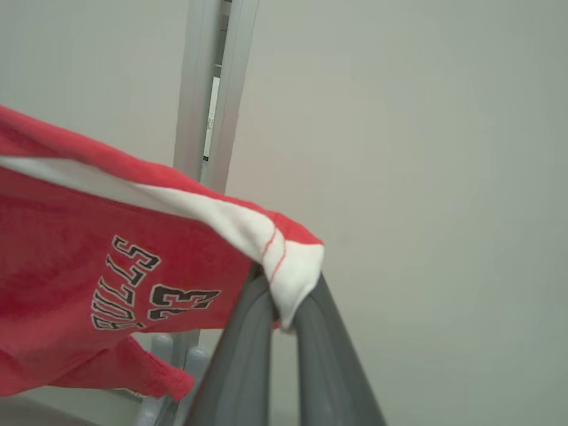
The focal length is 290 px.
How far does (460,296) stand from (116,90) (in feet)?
1.874

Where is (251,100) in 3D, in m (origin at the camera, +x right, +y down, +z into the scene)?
(-0.041, -0.144, 0.372)

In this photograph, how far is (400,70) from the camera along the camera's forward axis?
13.63 inches

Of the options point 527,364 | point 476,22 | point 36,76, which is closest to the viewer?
point 476,22

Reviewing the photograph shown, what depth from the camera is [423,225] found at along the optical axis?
40.5 cm

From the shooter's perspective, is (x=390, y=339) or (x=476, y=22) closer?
(x=476, y=22)

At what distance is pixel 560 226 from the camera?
0.388 metres

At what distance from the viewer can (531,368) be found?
46.7 centimetres

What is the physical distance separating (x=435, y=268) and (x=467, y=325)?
4.50 inches

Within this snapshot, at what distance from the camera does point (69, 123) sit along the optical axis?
407 mm

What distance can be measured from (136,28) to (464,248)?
0.525 metres

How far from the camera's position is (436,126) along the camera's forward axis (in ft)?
1.190

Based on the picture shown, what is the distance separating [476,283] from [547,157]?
189 millimetres

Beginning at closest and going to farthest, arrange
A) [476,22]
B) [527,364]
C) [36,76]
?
[476,22] → [36,76] → [527,364]

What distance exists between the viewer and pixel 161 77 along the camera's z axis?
1.234ft

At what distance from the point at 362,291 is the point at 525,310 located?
0.787ft

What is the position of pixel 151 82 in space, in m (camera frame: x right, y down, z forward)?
(-0.176, -0.174, 0.379)

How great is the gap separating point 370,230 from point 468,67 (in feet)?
0.747

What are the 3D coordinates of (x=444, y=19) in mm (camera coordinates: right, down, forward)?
(181, -219, 327)

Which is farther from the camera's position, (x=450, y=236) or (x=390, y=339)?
(x=390, y=339)

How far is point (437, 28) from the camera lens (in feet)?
1.083

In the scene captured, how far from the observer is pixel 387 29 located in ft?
1.099
